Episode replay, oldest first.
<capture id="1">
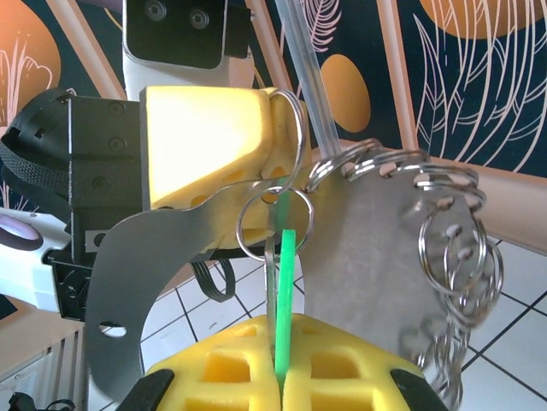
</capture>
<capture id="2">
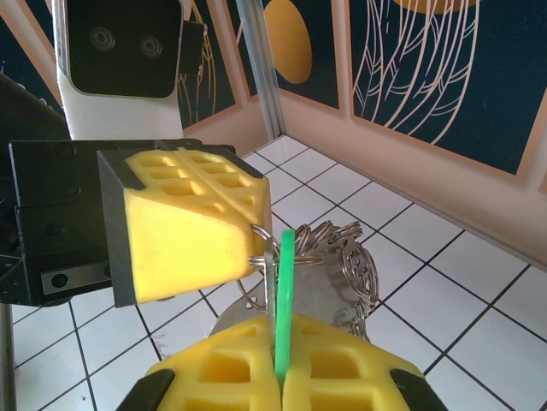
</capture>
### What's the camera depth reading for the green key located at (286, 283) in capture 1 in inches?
2.5 inches

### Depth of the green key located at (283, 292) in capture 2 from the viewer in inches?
2.6 inches

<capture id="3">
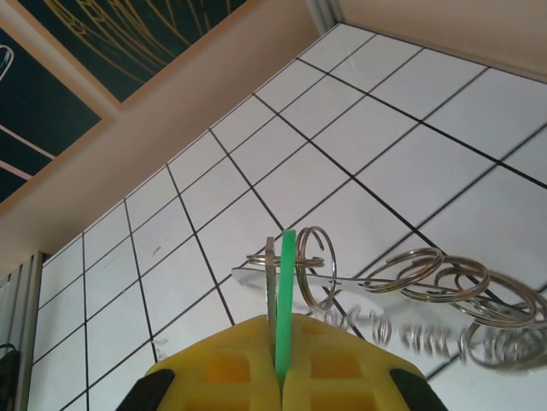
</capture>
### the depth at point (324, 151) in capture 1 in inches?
35.0 inches

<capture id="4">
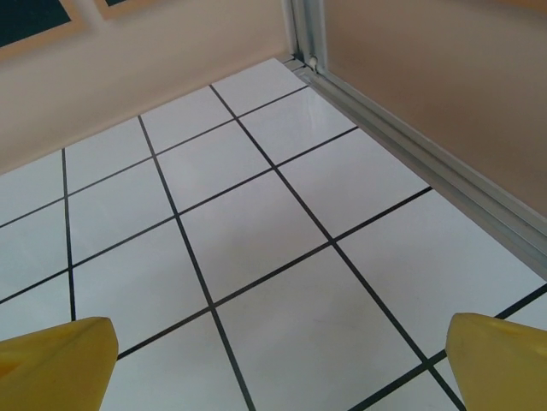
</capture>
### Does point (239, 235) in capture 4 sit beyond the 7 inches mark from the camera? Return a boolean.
True

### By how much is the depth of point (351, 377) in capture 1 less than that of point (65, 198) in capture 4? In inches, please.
11.1 inches

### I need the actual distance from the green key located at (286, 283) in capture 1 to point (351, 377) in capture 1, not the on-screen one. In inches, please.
1.0 inches

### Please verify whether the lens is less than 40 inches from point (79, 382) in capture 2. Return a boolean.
True

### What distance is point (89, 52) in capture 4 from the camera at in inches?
15.5 inches

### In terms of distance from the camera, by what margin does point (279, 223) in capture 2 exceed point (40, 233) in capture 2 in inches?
20.7 inches

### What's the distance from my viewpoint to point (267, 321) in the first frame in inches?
3.3 inches

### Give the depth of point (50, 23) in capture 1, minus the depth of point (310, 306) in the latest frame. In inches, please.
13.7 inches

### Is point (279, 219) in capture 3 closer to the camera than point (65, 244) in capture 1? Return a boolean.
False

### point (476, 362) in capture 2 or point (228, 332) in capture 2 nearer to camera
Point (228, 332) in capture 2

